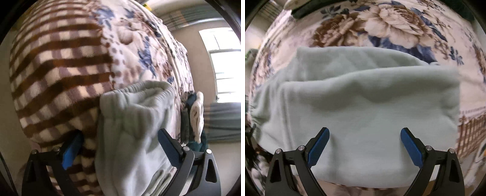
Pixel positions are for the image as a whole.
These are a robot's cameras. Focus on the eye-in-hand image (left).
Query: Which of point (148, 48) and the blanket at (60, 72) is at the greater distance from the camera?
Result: point (148, 48)
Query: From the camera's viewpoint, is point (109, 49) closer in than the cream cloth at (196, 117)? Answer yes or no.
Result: yes
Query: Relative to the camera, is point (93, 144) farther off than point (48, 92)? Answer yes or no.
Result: yes
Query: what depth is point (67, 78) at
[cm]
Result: 8.9 cm
